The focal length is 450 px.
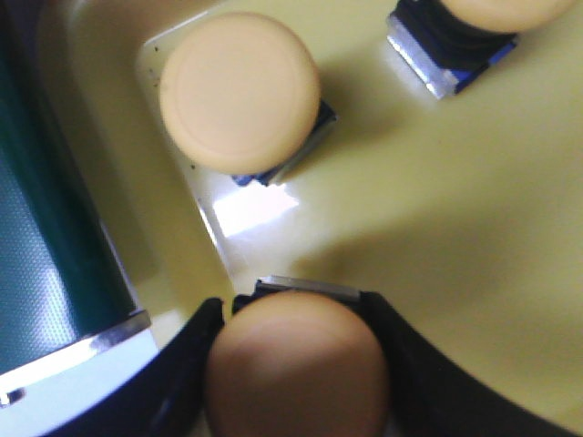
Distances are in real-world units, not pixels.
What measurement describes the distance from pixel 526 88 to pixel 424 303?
0.092 metres

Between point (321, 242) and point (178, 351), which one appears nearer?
point (178, 351)

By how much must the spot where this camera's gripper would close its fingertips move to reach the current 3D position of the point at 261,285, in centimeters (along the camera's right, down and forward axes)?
(-1.0, -1.1, 0.6)

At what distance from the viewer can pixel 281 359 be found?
83 millimetres

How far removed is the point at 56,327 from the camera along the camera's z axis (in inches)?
4.81

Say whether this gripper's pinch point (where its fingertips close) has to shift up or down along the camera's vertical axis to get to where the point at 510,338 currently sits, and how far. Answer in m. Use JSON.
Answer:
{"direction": "down", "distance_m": 0.019}

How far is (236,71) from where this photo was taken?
0.351 ft

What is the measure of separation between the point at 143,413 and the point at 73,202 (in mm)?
84

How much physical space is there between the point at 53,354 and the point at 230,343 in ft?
0.212

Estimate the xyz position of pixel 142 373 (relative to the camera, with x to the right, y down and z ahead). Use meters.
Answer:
(-0.026, 0.029, 0.079)

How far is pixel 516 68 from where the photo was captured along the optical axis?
17.4 cm

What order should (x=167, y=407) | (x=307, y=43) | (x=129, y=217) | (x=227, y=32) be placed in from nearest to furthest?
(x=167, y=407)
(x=227, y=32)
(x=129, y=217)
(x=307, y=43)

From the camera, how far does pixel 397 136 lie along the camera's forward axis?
7.09 inches

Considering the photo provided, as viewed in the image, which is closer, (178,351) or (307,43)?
(178,351)

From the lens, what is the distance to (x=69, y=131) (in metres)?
0.157

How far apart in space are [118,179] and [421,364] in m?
0.124

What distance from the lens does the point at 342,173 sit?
0.599 ft

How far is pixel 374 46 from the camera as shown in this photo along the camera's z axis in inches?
7.08

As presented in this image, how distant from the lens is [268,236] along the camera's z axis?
186mm

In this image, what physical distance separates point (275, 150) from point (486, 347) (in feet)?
0.419

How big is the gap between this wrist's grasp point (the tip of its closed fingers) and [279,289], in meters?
0.012

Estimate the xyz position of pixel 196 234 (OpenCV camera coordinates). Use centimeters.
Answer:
(-3.8, 1.1, 18.4)

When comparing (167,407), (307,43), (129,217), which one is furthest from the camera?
(307,43)

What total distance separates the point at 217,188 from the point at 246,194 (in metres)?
0.013

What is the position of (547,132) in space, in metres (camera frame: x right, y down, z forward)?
(0.099, -0.029, 0.174)

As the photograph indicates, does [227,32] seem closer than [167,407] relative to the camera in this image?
No

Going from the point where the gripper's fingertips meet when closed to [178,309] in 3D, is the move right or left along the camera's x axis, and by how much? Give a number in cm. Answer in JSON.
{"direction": "left", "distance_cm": 4.3}
